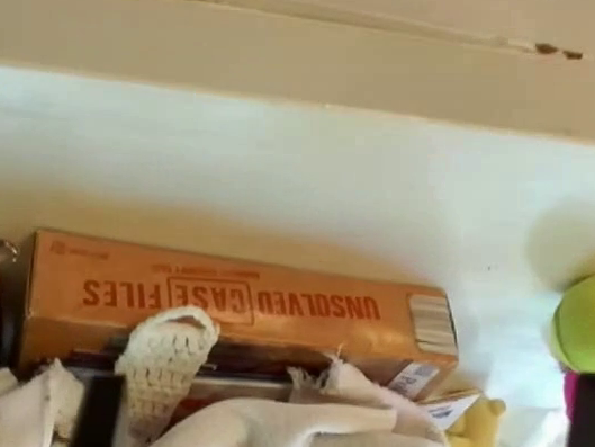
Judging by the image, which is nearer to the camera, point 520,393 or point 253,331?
point 253,331

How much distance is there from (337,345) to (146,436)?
12.7 cm

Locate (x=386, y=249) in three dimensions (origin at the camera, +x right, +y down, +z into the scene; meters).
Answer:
(0.049, 0.015, 0.473)

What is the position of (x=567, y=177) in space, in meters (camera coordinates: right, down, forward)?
(0.135, -0.022, 0.440)

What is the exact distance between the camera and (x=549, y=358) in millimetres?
582

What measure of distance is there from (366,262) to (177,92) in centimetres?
16.3

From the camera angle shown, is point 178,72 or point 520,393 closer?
point 178,72

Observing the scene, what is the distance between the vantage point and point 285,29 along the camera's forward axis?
417mm

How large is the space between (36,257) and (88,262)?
0.088 ft

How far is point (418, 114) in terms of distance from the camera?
0.405 m

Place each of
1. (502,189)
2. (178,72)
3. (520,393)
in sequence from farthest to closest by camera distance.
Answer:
(520,393), (502,189), (178,72)

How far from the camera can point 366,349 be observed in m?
0.456

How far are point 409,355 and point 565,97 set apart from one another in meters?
0.156

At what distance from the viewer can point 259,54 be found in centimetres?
40.1

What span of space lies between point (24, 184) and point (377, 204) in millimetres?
182

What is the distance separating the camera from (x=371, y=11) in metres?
0.453

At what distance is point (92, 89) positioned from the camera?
0.365 metres

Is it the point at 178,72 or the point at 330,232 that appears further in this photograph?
the point at 330,232

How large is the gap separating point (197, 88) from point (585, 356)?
10.75 inches

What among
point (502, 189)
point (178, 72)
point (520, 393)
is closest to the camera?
point (178, 72)

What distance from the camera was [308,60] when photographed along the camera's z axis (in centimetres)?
40.8

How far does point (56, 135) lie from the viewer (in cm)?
38.2

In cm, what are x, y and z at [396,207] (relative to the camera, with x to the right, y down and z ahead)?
(5.1, -0.8, 44.7)
